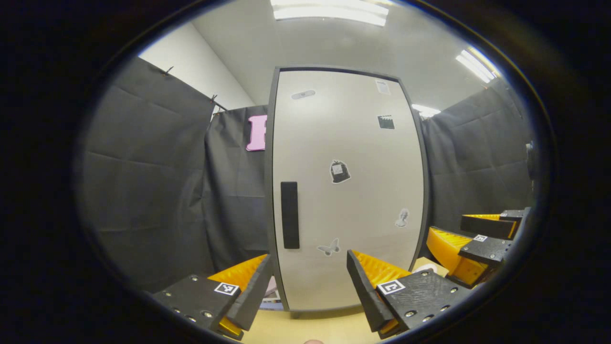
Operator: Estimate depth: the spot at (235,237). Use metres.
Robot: Around 0.85 metres.
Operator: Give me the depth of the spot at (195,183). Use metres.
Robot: 0.86 metres, roughly.
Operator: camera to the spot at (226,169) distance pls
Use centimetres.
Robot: I'd estimate 93 centimetres.
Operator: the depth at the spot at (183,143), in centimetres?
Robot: Roughly 77 centimetres from the viewpoint.
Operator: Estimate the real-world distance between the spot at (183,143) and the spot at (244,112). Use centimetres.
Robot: 56 centimetres
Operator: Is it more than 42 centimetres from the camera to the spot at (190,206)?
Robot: yes
